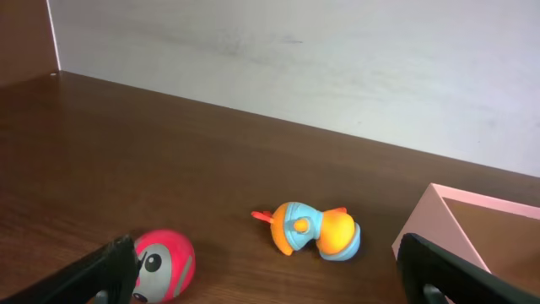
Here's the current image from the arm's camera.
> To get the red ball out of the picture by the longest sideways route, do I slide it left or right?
right
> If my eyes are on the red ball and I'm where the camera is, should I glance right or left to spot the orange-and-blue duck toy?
right
